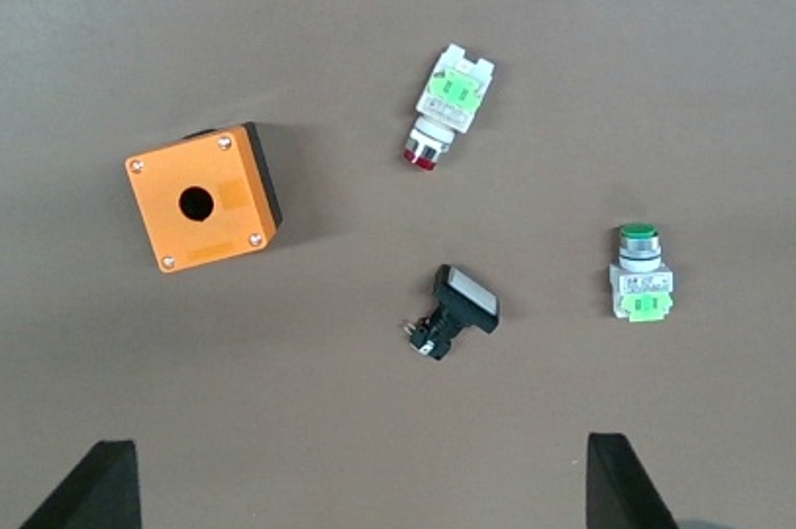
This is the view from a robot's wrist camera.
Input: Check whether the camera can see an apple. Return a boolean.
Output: False
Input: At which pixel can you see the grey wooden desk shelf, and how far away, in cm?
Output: No grey wooden desk shelf in view, so I can't say.
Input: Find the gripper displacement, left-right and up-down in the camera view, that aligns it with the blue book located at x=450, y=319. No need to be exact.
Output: There isn't a blue book in this view.
